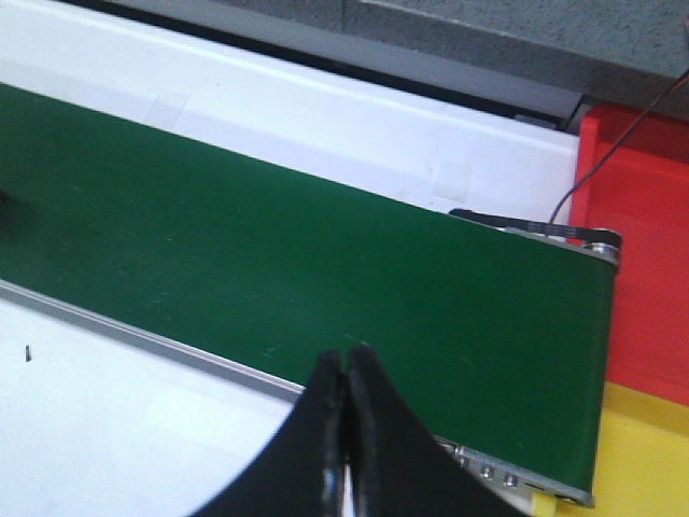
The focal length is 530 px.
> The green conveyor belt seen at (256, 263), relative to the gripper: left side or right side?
left
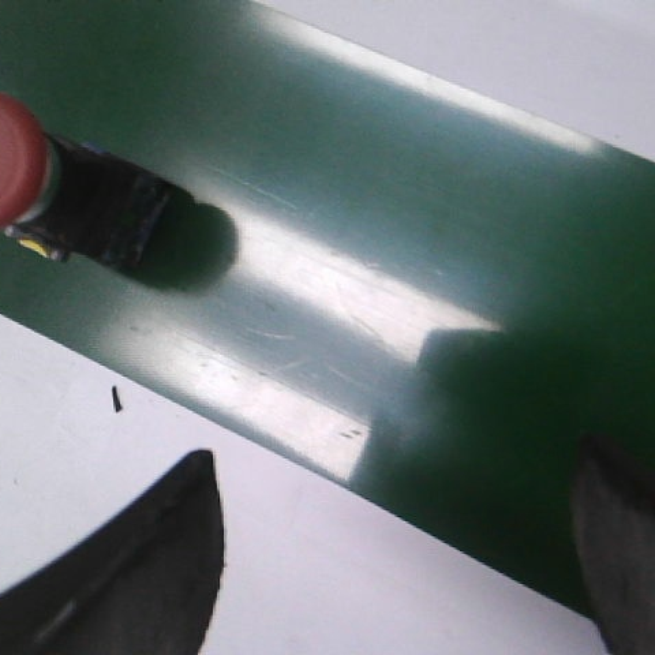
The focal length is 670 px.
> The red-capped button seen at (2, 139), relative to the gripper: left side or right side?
left
